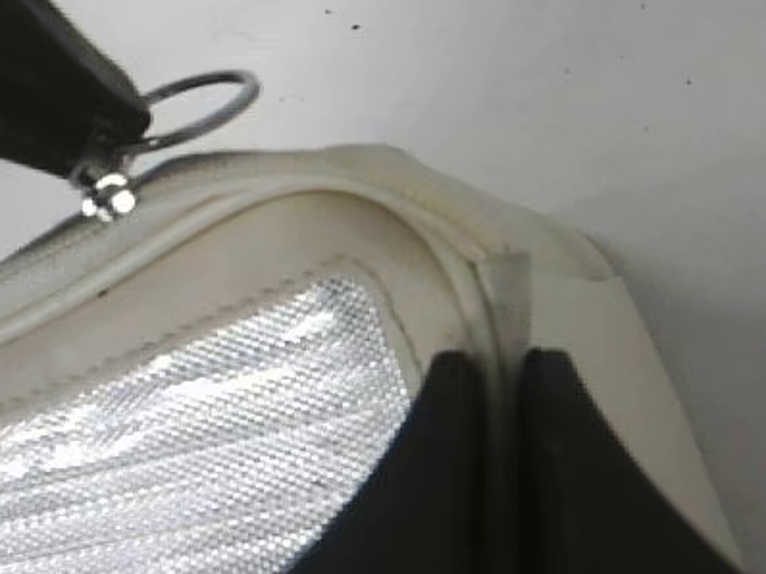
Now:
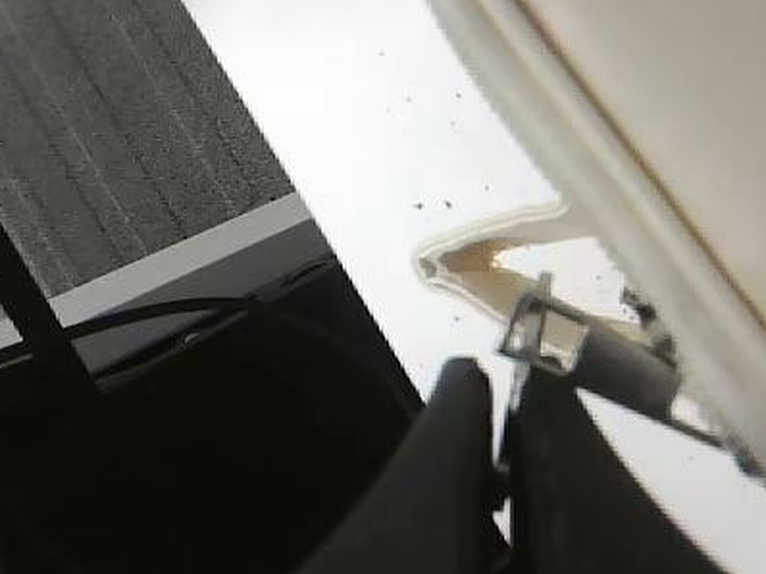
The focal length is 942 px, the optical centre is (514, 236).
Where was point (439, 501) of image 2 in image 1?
on the gripper
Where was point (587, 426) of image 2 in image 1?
on the gripper
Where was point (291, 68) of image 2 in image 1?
out of view
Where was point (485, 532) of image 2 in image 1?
on the gripper
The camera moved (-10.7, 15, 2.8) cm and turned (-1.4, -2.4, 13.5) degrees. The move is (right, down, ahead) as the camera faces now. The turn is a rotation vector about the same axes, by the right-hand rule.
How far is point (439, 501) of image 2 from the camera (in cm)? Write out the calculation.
Match in image 1: it moves with the camera, so can't triangulate
Depth ≈ 8.4 cm
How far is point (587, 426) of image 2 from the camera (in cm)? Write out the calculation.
Match in image 1: it moves with the camera, so can't triangulate
Depth ≈ 9.8 cm
